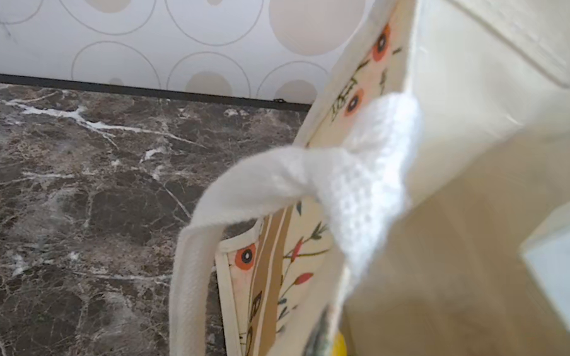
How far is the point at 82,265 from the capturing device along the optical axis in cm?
34.8

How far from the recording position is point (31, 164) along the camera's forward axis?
1.319 ft

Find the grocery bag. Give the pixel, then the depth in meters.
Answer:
[504, 67], 0.149 meters

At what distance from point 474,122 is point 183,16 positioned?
387 millimetres

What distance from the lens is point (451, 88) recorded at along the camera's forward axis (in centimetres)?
15.9

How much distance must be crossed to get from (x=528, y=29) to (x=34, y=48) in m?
0.503

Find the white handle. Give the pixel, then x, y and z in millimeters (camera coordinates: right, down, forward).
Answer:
[352,179], at (12, 1, 78)

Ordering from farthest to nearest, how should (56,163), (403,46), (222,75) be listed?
(222,75) → (56,163) → (403,46)

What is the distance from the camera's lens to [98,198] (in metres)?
0.392

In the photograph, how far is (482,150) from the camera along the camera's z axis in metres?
0.176

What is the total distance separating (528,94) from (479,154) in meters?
0.030

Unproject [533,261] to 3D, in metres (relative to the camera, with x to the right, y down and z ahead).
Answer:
(0.066, 0.022, 0.117)

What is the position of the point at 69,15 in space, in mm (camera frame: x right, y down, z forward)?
(-233, -160, 461)

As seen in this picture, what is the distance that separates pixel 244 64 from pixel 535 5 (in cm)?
41.4

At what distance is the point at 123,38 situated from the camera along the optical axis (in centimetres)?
48.5

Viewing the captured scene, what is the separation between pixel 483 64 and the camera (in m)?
0.150

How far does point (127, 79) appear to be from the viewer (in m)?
0.518

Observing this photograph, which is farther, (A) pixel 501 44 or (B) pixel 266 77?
(B) pixel 266 77

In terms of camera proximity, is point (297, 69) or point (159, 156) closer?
point (159, 156)
